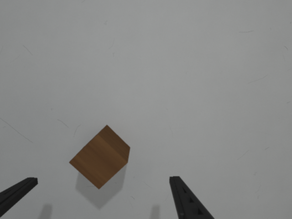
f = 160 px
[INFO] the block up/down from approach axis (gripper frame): up: 0.5 inches
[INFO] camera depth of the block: 4.2 inches
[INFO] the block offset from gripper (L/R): left: 0.1 inches
